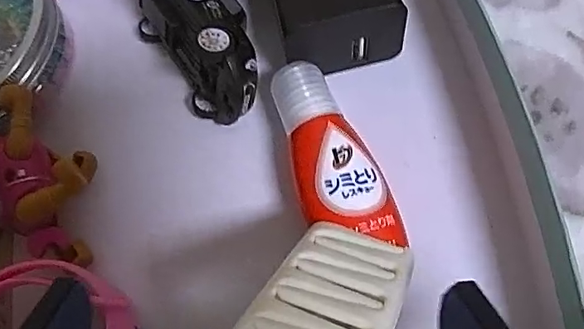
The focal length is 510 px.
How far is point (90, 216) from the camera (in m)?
0.18
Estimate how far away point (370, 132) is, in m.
0.17
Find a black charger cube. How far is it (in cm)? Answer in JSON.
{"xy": [341, 13], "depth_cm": 16.0}
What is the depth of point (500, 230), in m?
0.15
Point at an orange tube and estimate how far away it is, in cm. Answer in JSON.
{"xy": [336, 174], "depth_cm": 14.8}
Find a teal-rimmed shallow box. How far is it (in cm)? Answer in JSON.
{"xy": [451, 70], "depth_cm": 17.9}
